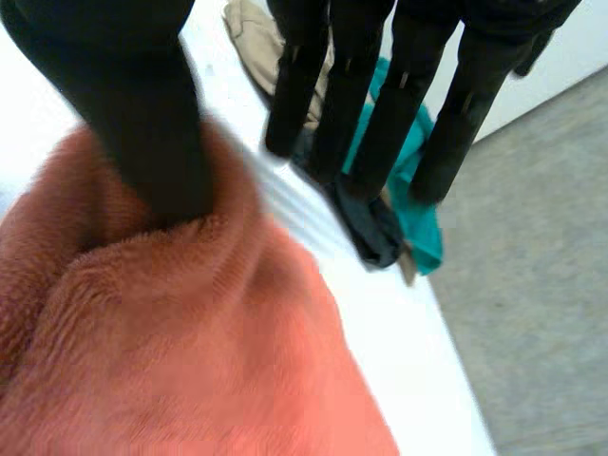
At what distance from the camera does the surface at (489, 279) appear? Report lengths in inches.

It's about 26.7 in away.

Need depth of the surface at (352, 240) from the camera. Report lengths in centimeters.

It's 47.0 cm away.

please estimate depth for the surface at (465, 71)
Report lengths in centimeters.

Roughly 10.8 cm from the viewpoint.

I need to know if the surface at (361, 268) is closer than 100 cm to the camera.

Yep.

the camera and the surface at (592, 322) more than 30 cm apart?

Yep.

